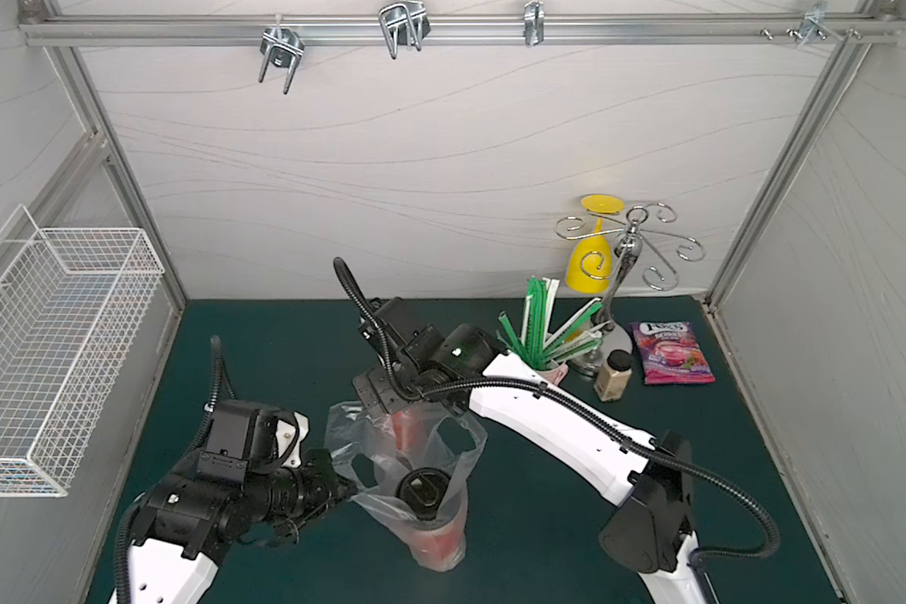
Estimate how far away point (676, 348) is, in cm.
112.3
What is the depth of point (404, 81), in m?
0.902
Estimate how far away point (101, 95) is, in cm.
91.9
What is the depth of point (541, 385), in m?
0.554
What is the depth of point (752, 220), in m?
1.108
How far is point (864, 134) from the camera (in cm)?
87.6
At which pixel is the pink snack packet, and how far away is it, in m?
(670, 353), 1.119 m
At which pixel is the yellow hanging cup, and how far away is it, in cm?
(595, 250), 104.6 cm
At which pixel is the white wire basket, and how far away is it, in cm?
(7, 394), 69.4 cm
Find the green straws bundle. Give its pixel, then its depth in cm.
(540, 350), 103.2 cm
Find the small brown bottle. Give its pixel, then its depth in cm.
(613, 378), 102.0 cm
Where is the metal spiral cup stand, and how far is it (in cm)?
(607, 336), 110.6 cm
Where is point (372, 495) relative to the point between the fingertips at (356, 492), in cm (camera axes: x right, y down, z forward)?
2.2, 0.1, -1.2
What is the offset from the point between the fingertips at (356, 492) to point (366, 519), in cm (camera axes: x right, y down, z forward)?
1.5, 3.0, -1.5
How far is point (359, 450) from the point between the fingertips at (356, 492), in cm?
6.9
